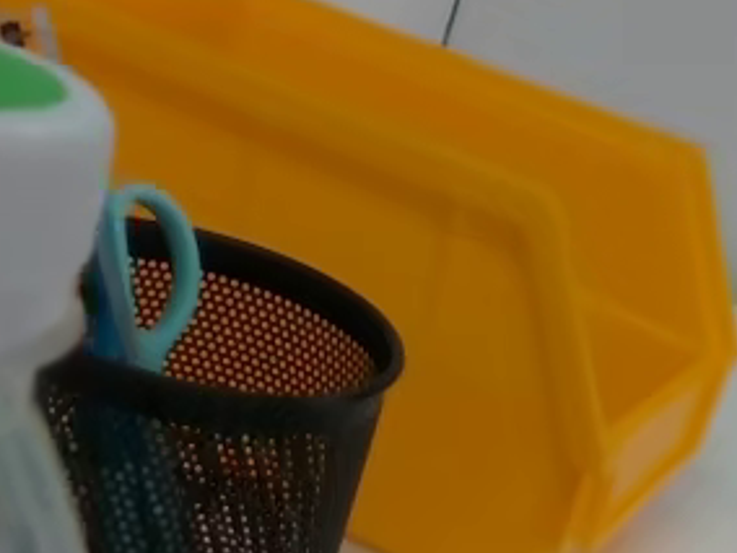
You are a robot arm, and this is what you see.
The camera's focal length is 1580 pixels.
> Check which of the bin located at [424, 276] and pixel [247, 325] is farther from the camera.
bin located at [424, 276]
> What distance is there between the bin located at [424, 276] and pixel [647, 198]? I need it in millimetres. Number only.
127
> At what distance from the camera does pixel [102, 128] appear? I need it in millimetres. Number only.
123
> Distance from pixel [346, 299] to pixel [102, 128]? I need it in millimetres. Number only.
217
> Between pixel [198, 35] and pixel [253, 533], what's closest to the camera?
pixel [253, 533]
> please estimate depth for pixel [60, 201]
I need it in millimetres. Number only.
119
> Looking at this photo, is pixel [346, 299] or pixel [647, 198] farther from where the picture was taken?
pixel [647, 198]
